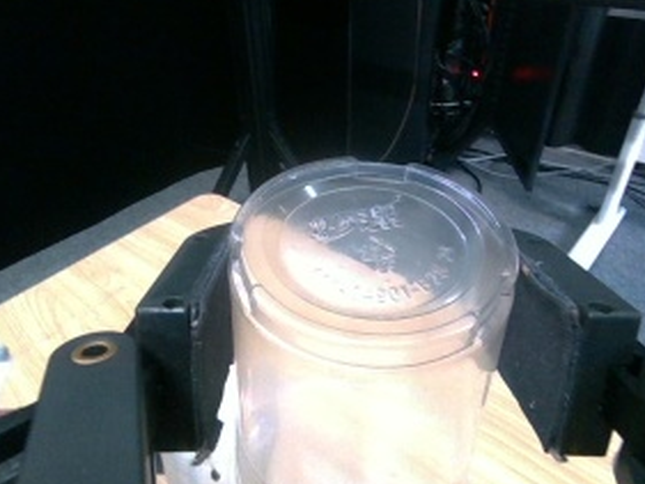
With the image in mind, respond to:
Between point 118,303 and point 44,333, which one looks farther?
point 118,303

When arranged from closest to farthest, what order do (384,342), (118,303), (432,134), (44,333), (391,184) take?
1. (384,342)
2. (391,184)
3. (44,333)
4. (118,303)
5. (432,134)

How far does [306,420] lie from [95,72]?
4.818ft

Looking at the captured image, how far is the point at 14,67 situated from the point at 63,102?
14.0cm

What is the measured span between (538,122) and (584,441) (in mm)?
1596

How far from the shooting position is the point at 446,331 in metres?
0.076

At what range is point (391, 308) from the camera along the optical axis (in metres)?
0.078

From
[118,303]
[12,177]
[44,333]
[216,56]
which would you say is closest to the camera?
[44,333]

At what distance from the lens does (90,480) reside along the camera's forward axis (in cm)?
4.7

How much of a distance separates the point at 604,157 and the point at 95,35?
1.851 m

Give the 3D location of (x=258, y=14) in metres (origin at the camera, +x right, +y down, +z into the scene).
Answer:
(-0.177, -0.626, 1.364)

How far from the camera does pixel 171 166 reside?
165.1 cm

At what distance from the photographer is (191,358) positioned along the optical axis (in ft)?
0.239

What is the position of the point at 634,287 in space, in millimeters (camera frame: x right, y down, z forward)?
(869, 128, 1401)

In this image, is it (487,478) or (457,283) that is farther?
(487,478)

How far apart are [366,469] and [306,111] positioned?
169.6cm

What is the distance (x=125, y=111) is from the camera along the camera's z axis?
1.441 m

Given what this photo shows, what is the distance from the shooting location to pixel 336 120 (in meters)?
1.672

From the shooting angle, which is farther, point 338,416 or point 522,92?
point 522,92

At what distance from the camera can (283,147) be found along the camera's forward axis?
159.4 cm

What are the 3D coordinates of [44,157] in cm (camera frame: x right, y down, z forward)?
(-74.5, -22.8, 131.6)

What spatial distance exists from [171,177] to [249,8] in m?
0.621

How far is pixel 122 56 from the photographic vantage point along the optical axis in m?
1.367
